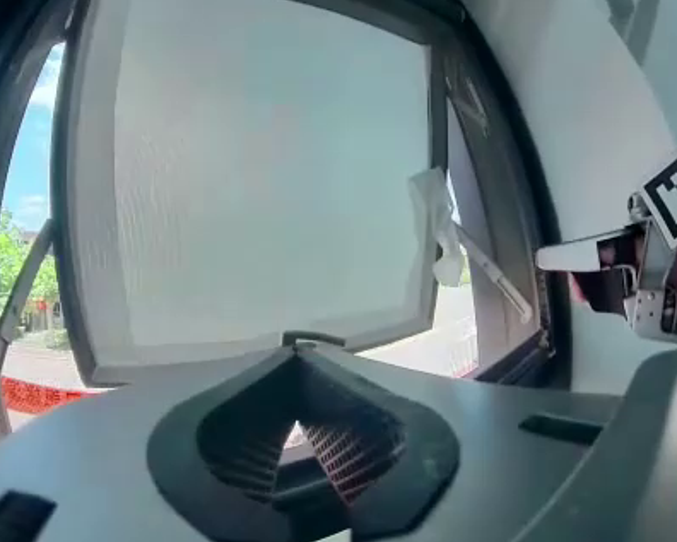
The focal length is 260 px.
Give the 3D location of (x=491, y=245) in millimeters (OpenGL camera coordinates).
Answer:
(348, 46, -556)

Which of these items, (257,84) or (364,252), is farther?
(364,252)

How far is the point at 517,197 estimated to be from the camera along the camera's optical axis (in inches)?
17.88

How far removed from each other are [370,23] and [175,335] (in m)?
0.793

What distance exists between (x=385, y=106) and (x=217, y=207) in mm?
432

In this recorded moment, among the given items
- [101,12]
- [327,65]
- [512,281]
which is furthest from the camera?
[512,281]

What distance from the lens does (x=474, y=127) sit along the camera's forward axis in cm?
50.9

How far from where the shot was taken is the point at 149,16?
0.232 metres

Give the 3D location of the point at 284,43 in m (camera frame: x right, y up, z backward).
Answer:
(-0.093, 0.435, -0.367)

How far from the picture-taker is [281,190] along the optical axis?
449 millimetres

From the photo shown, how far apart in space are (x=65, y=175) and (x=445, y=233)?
73.9cm

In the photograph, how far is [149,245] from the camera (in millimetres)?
361

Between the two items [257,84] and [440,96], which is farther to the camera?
[440,96]

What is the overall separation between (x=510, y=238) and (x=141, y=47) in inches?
31.20

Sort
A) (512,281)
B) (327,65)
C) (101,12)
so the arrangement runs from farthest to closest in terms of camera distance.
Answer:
(512,281) → (327,65) → (101,12)

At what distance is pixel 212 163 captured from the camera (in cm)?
37.6

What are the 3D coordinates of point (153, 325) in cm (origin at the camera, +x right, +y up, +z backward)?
(-32.3, -11.2, -39.7)

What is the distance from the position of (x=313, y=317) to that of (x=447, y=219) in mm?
364

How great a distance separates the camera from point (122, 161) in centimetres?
30.1

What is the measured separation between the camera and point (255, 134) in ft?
1.301

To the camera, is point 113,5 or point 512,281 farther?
point 512,281

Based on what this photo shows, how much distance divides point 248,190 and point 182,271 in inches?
7.30

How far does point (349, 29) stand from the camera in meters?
0.419
